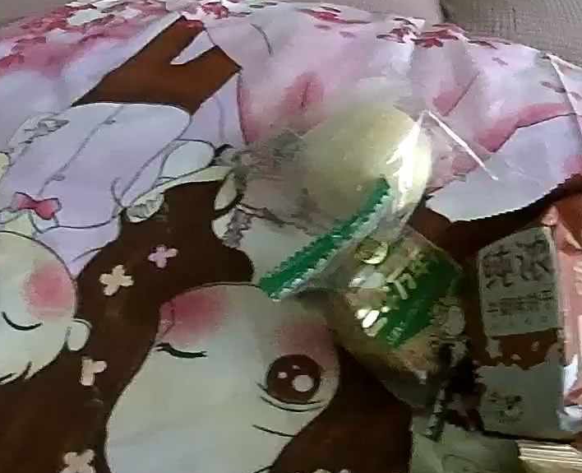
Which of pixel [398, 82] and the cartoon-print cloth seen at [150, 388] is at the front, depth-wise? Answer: The cartoon-print cloth seen at [150, 388]
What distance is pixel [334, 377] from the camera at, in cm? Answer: 17.2 cm
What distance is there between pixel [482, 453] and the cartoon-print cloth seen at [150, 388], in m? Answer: 0.117 m
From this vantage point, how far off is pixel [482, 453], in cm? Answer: 14.5 cm
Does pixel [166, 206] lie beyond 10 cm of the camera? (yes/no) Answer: Yes
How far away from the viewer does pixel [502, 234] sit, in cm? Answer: 15.7 cm
